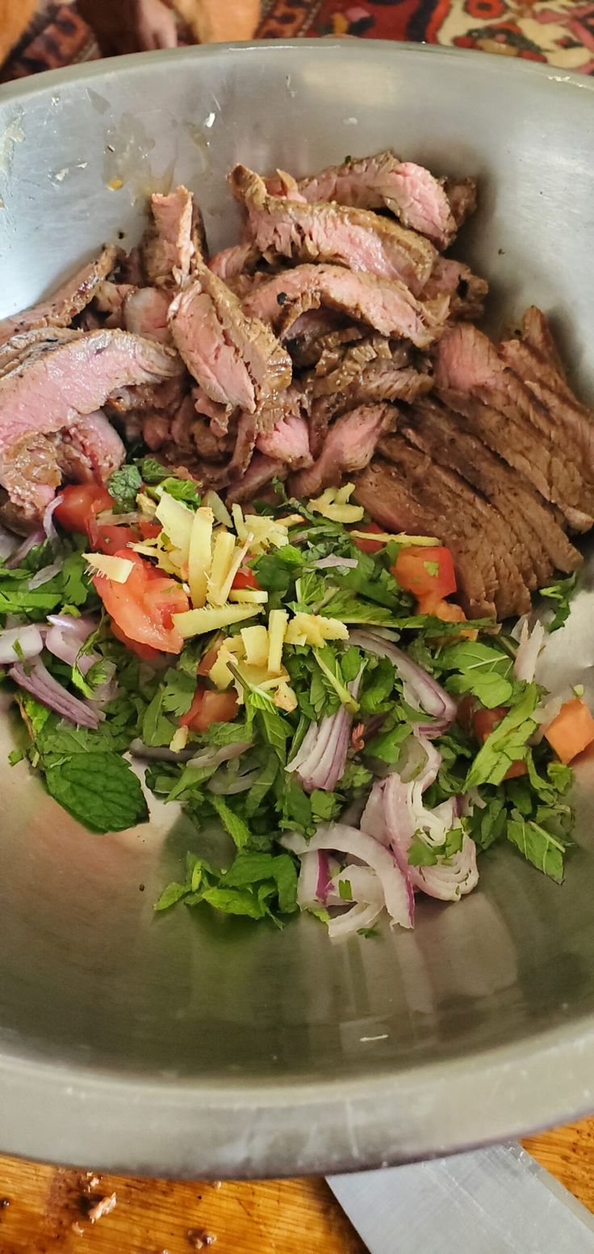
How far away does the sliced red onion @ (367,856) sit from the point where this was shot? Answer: Roughly 30cm.
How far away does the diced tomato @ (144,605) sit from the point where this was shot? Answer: Roughly 34cm.
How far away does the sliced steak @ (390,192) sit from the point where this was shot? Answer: Roughly 37cm.
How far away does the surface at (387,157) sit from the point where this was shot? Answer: Roughly 37cm.
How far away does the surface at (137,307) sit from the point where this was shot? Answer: Roughly 38cm.
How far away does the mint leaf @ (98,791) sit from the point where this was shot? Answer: Roughly 32cm.
